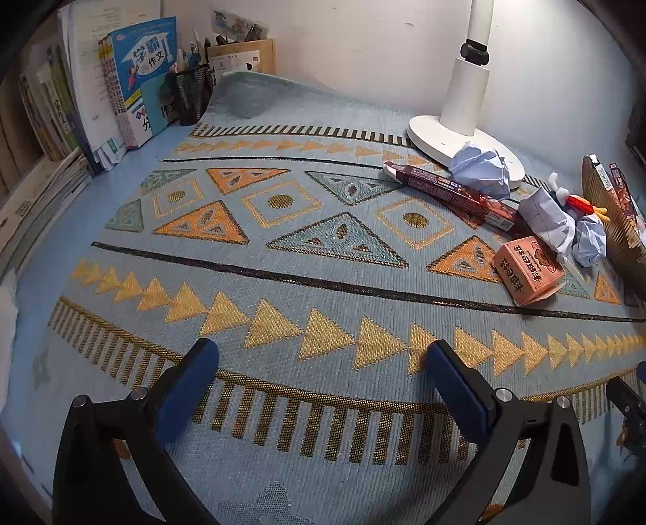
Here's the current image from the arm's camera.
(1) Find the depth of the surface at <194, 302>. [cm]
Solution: 12.9 cm
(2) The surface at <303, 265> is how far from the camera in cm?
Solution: 14.4 cm
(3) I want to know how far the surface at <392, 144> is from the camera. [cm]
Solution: 24.0 cm
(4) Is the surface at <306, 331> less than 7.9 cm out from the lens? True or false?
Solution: False
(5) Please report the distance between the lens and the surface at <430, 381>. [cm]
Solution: 10.3 cm
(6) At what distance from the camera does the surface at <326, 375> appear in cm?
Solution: 10.7 cm
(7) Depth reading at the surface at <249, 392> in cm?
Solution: 10.2 cm
